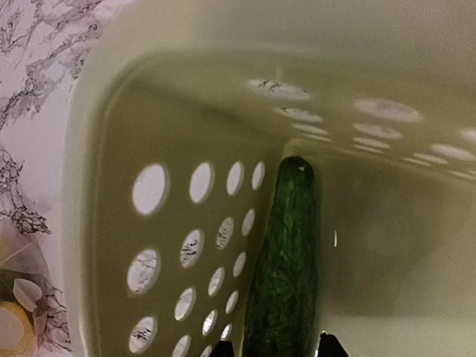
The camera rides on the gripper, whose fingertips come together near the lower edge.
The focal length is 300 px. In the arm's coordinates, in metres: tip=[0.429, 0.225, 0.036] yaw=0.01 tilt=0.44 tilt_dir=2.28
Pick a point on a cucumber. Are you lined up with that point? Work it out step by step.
Cucumber: at (280, 314)
Spot straight below the gripper: (272, 352)
Gap right in the picture ≈ 0.002 m
Gap up in the picture ≈ 0.014 m
Picture right, in the arm's axes = (cos(yaw), sin(yaw)) = (cos(0.01), sin(0.01)) = (1.000, 0.010)
Picture up, in the arm's axes = (-sin(yaw), cos(yaw)) = (-0.010, 1.000)
Move = gap right · picture right + gap up · picture up = 0.002 · (1.000, 0.010) + 0.014 · (-0.010, 1.000) = (0.002, 0.014) m
Target = tip + move = (0.429, 0.225) + (0.002, 0.014) = (0.431, 0.239) m
Length of the move = √(0.002² + 0.014²) = 0.014 m
Lined up (within 0.02 m)? 0.014 < 0.02, so yes
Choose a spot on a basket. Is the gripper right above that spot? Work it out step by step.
Basket: at (183, 191)
Spot straight below the gripper: (272, 352)
Gap right in the picture ≈ -0.009 m
Gap up in the picture ≈ 0.058 m
Picture right, in the arm's axes = (cos(yaw), sin(yaw)) = (cos(0.01), sin(0.01)) = (1.000, 0.010)
Picture up, in the arm's axes = (-sin(yaw), cos(yaw)) = (-0.010, 1.000)
Move = gap right · picture right + gap up · picture up = -0.009 · (1.000, 0.010) + 0.058 · (-0.010, 1.000) = (-0.010, 0.058) m
Target = tip + move = (0.429, 0.225) + (-0.010, 0.058) = (0.419, 0.283) m
Length of the move = √((-0.010)² + 0.058²) = 0.059 m
Lined up (within 0.02 m)? 0.059 ≥ 0.02, so no
